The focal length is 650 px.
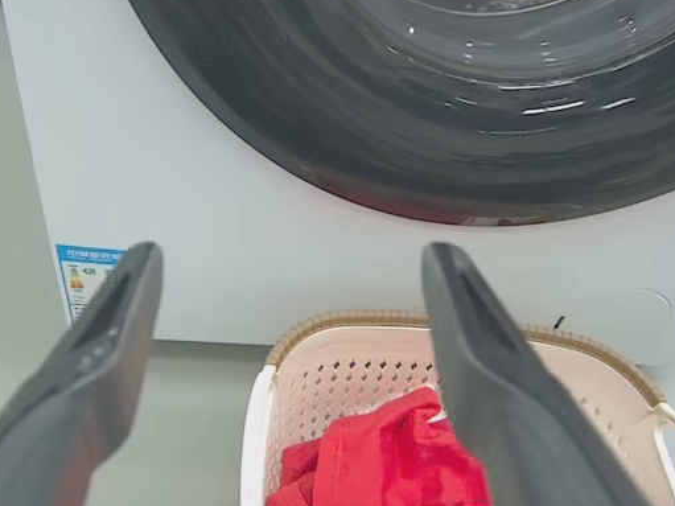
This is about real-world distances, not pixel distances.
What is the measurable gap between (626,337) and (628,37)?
1.034ft

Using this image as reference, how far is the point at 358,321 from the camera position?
1.685 feet

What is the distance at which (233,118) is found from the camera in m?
0.407

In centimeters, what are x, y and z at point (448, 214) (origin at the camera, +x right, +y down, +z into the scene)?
(8.0, -2.7, 47.0)

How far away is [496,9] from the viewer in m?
0.421

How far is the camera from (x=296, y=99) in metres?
0.401

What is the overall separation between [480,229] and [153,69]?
10.81 inches

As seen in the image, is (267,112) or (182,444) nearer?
(267,112)

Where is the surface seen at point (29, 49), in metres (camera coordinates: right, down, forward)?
(-0.198, -0.131, 0.397)

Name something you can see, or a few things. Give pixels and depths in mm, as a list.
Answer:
- basket (353, 360): 528 mm

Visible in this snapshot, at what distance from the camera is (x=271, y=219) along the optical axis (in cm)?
50.5

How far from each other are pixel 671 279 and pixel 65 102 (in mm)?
518

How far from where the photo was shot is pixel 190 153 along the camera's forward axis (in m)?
0.457

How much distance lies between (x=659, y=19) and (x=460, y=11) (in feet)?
0.432

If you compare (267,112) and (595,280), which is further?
(595,280)

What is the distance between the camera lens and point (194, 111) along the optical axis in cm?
43.0

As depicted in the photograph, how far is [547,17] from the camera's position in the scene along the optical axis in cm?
42.9
